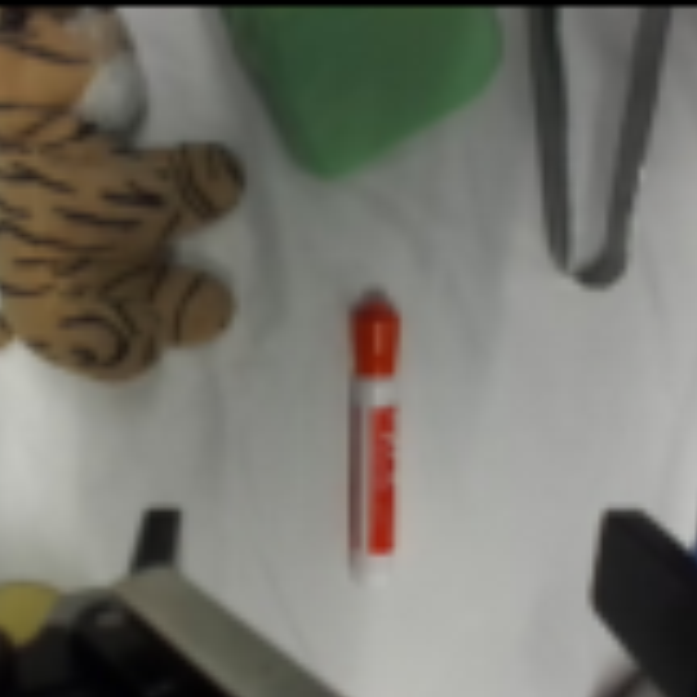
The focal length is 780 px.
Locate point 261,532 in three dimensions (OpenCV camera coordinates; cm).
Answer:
(-3.9, 8.2, 34.2)

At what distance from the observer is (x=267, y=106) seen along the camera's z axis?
0.301 metres

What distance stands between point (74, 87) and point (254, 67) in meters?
0.064

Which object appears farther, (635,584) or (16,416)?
(16,416)

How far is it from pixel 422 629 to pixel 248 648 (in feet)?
0.959

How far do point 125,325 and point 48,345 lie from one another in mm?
33

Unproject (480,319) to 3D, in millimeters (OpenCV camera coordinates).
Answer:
(53, -11, 333)

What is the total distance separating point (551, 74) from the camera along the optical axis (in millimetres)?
310

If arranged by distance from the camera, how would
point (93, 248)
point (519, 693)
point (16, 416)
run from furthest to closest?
point (519, 693)
point (16, 416)
point (93, 248)

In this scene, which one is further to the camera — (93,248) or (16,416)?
(16,416)

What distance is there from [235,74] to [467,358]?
145 mm

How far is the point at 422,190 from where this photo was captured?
31.8cm

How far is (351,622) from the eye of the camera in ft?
1.172

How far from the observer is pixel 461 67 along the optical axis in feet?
0.941

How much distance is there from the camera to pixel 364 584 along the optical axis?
0.346m

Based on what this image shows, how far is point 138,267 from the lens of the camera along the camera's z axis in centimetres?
29.2

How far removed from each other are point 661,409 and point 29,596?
287 millimetres

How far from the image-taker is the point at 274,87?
0.269 meters

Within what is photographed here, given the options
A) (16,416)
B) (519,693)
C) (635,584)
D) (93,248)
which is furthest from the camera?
(519,693)

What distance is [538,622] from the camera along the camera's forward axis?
14.51 inches

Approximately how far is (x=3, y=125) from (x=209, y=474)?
0.162 m

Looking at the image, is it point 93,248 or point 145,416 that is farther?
point 145,416

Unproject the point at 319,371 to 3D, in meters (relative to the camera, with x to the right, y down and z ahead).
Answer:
(-0.013, 0.010, 0.329)
